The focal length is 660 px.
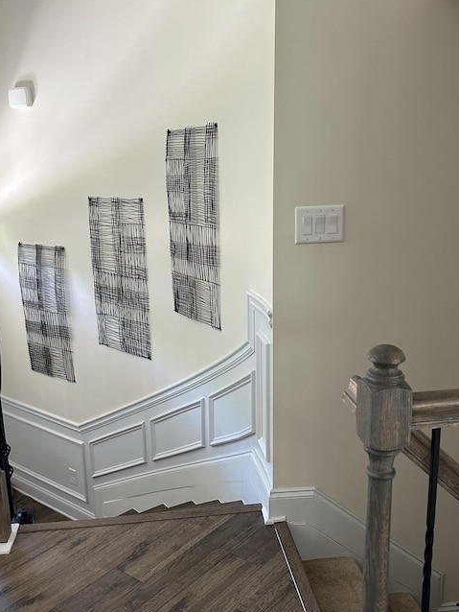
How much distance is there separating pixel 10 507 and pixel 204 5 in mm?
2258

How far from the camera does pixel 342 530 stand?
2558mm

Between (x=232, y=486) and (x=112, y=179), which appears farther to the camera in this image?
(x=112, y=179)

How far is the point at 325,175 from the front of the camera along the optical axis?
2.27 metres

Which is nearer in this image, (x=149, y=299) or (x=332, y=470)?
(x=332, y=470)

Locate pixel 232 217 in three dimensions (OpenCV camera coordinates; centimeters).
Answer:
(1, -39, 293)

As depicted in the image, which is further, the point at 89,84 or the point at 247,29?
the point at 89,84

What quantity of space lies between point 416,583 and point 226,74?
2.25 metres

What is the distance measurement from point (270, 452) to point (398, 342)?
64 cm

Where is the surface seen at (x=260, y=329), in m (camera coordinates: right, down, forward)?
(0.12, 0.09, 2.62)

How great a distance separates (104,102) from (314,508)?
2.55 metres

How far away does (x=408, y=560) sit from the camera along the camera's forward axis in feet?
8.67

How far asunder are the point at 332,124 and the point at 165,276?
1607 mm

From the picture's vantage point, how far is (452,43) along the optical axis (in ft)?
7.34

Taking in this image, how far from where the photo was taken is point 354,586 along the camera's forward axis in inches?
93.8

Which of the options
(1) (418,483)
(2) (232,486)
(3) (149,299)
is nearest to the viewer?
(1) (418,483)

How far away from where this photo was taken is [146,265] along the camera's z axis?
12.3ft

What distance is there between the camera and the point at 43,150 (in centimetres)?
430

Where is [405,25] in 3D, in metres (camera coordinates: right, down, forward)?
(0.58, -0.92, 2.20)

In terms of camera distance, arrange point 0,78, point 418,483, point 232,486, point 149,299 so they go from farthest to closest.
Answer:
point 0,78 > point 149,299 > point 232,486 > point 418,483

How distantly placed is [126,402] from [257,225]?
1.93 m

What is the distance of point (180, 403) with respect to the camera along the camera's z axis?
143 inches

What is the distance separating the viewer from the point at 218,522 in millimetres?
2556
